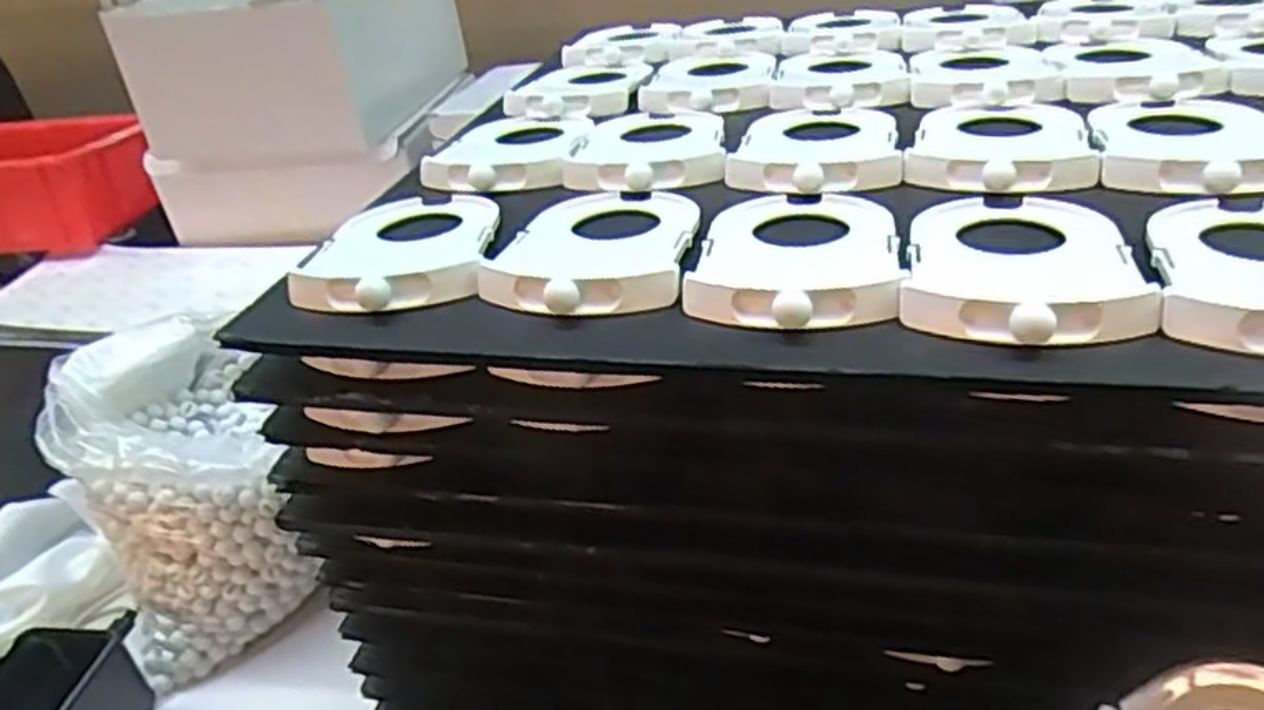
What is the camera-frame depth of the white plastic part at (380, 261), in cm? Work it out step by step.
Edges: (286, 276), (482, 257)
Real size parallel to the image plane ≈ 6.4 cm
Size in the image = √((482 - 286)² + (276 - 257)²) = 197 px
Focal length ≈ 930 px
Distance = focal length × real size / size in the image = 930 × 6.4 / 197 = 30.2 cm
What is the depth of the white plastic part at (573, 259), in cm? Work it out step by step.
Edges: (481, 262), (683, 256)
Real size parallel to the image plane ≈ 6.3 cm
Size in the image = √((683 - 481)² + (262 - 256)²) = 202 px
Distance = focal length × real size / size in the image = 930 × 6.3 / 202 = 29.0 cm
